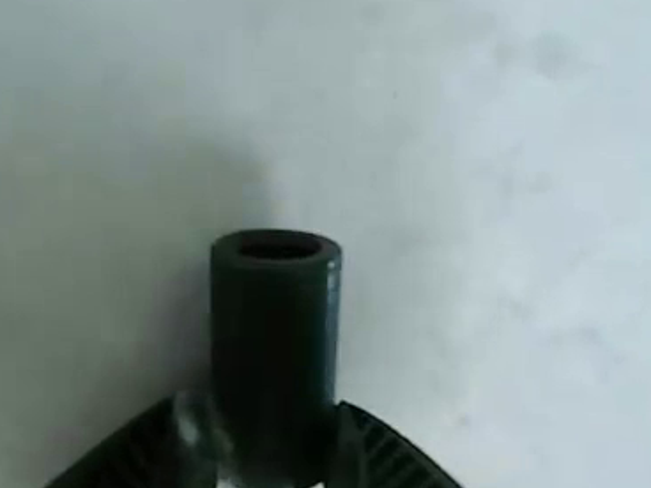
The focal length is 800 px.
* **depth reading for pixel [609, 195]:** 16.0 cm
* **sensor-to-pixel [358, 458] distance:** 11.3 cm
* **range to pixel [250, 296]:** 11.2 cm
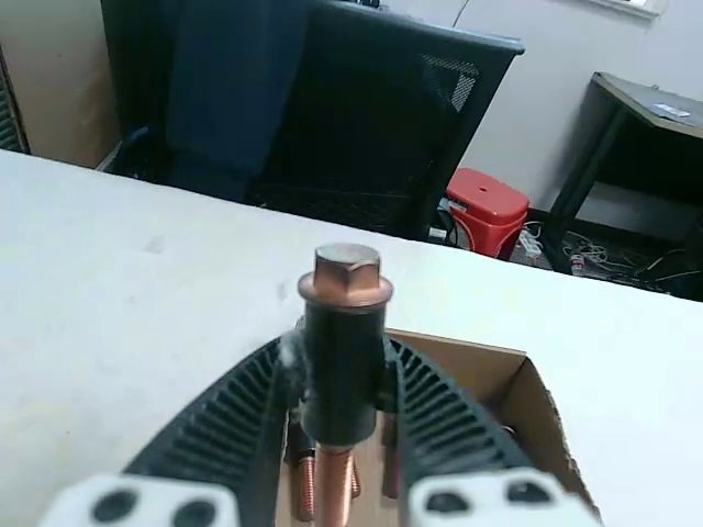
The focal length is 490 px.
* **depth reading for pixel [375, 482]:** 28.2 cm
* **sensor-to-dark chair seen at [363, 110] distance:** 65.7 cm
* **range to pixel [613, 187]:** 239.5 cm
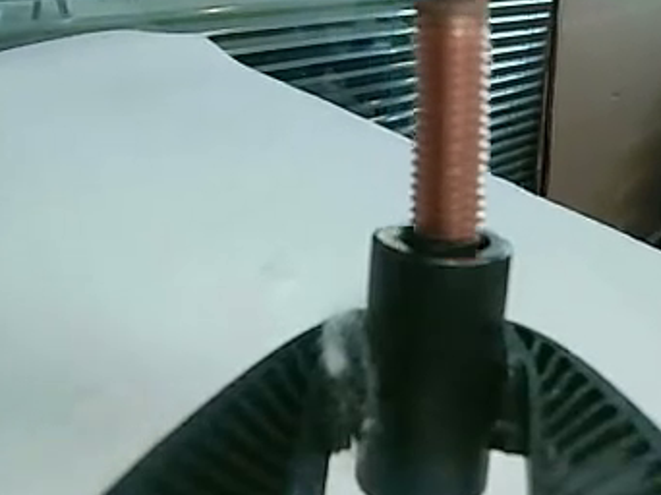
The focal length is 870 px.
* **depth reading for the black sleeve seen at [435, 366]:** 11.7 cm
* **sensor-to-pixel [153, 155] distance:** 53.0 cm
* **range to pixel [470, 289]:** 11.5 cm
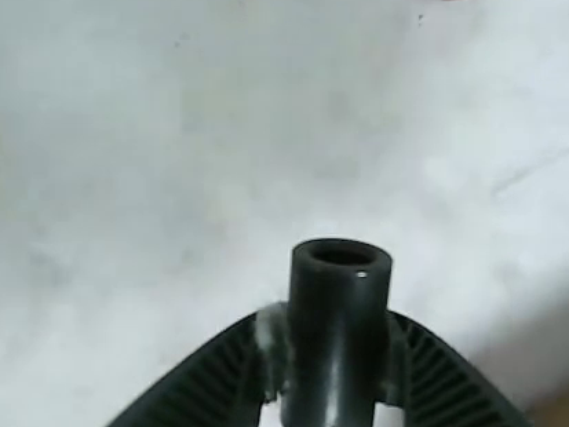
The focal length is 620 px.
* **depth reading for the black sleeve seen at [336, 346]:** 11.5 cm
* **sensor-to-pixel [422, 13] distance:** 14.9 cm
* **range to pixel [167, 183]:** 16.3 cm
